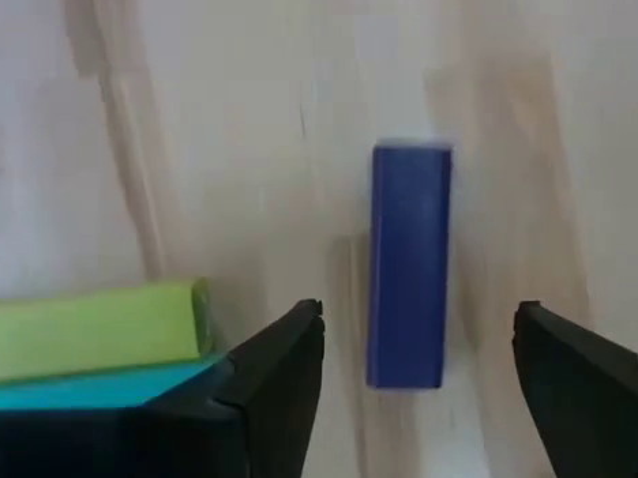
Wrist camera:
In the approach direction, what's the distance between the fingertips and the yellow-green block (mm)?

17

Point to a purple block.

<409, 266>

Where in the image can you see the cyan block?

<90, 390>

